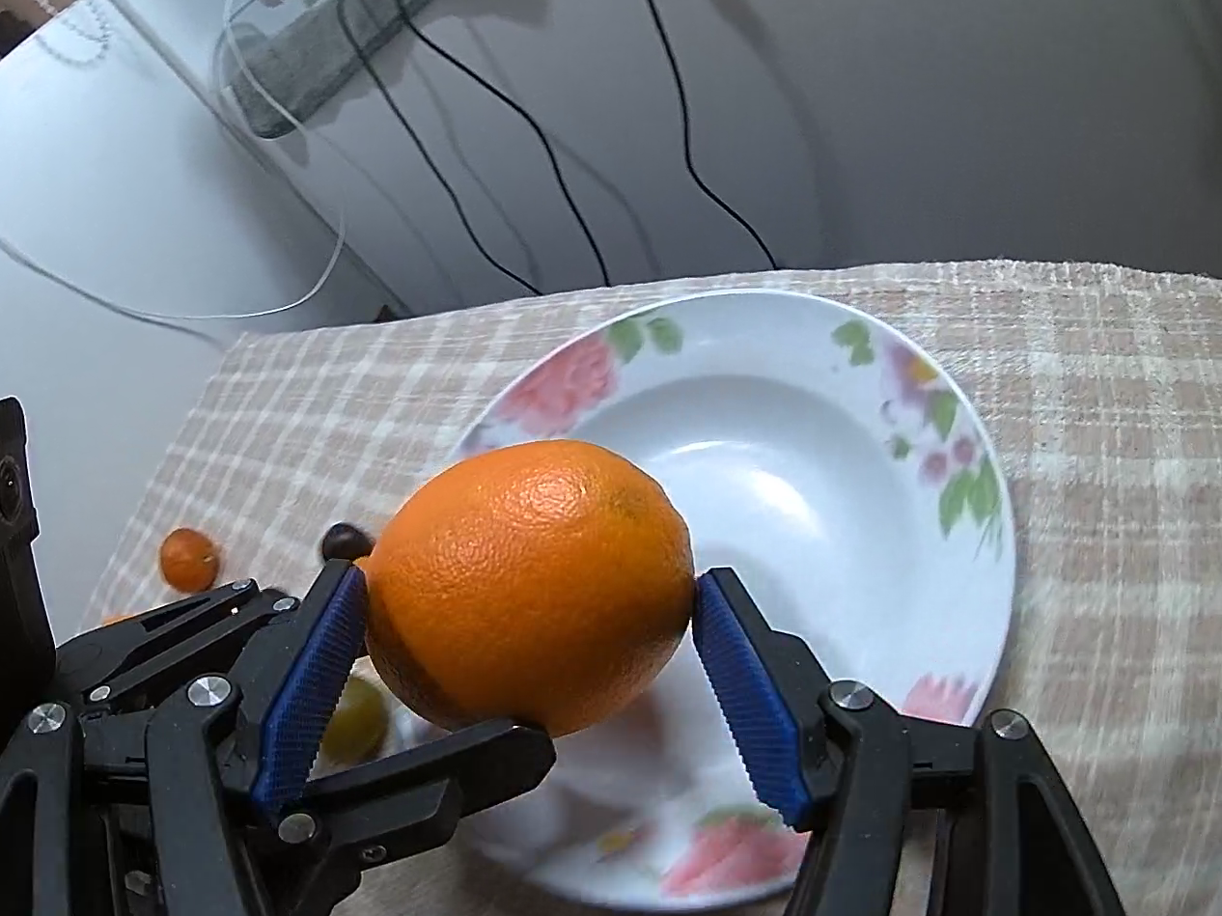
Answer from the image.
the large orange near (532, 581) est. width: 64 millimetres.
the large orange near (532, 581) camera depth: 99 millimetres.
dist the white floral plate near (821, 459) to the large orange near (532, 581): 102 millimetres.
